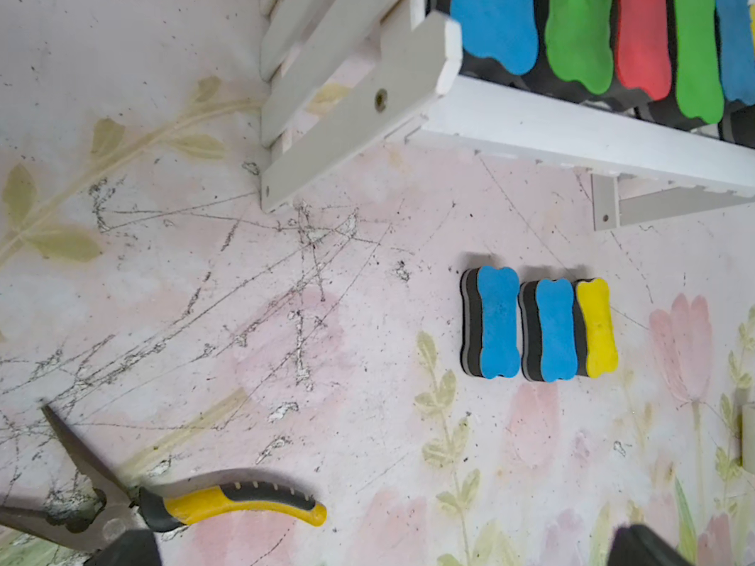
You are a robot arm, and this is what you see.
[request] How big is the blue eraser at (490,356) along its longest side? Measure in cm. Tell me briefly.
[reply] 7.0 cm or so.
